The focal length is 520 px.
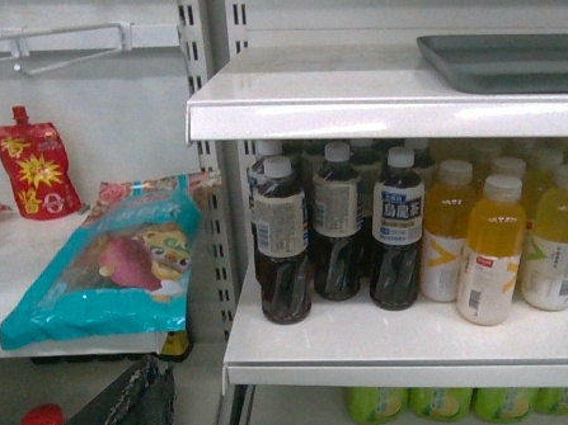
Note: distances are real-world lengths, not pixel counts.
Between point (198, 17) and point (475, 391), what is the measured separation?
72.1 centimetres

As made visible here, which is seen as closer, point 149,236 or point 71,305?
point 71,305

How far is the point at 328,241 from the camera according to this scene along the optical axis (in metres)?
0.654

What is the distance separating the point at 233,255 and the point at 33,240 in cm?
33.0

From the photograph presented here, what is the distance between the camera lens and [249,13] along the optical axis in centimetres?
76.7

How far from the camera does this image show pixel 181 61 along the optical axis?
2.646 ft

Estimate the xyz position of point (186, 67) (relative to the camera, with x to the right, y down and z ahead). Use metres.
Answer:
(-0.149, -0.220, 0.811)

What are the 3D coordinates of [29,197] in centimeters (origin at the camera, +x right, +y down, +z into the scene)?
(-39.8, -2.3, 83.6)

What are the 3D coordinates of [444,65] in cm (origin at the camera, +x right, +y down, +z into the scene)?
(15.4, -14.3, 49.5)

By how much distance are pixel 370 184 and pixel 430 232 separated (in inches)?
3.88

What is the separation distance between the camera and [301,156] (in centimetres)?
65.2

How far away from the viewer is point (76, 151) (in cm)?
86.6

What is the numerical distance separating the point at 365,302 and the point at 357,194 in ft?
0.504

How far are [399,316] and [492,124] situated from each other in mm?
303

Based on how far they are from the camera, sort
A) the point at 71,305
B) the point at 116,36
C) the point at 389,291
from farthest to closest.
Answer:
1. the point at 116,36
2. the point at 389,291
3. the point at 71,305

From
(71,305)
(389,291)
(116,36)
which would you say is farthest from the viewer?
(116,36)

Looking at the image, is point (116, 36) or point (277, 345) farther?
point (116, 36)

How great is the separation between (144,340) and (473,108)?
16.35 inches

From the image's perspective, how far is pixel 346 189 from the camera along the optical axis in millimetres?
620

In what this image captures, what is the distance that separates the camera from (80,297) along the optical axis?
56.7 centimetres

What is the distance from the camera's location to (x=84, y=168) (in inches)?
34.52

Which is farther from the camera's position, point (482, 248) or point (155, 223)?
point (155, 223)

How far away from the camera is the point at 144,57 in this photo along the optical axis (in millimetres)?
803
